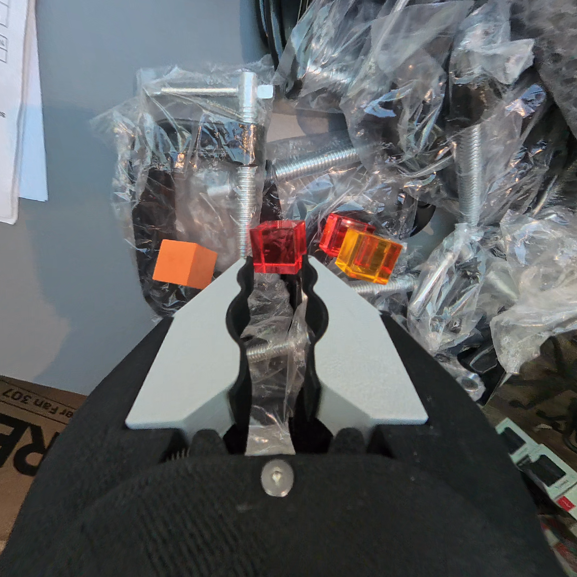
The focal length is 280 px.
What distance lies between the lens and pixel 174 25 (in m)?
0.148

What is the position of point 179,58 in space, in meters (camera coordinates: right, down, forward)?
(-0.061, -0.129, 0.154)

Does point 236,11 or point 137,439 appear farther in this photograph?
point 236,11

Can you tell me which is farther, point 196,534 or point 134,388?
point 134,388

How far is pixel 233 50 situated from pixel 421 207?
6.65 inches

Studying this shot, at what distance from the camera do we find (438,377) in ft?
0.244

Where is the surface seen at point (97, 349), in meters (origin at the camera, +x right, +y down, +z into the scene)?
(-0.148, 0.047, 0.212)

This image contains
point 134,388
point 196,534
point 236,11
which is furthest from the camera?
point 236,11

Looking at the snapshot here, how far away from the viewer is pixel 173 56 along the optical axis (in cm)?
15.3

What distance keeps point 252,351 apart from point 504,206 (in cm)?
21.7

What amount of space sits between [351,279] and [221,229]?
10.2 centimetres

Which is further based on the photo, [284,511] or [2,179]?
[2,179]

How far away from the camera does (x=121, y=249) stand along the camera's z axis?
0.614 ft

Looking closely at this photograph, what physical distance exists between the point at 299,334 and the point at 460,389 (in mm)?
109

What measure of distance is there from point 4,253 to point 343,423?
223 mm

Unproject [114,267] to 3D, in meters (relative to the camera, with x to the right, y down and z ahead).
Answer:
(-0.121, -0.014, 0.191)

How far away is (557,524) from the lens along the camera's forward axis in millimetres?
1923

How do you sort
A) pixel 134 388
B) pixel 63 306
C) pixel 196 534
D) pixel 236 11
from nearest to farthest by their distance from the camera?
pixel 196 534 < pixel 134 388 < pixel 236 11 < pixel 63 306

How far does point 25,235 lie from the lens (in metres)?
0.169

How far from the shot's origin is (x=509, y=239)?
20.7cm

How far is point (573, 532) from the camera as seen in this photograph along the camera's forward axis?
6.242ft

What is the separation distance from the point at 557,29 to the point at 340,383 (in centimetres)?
19.1

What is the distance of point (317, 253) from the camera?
20.1 centimetres
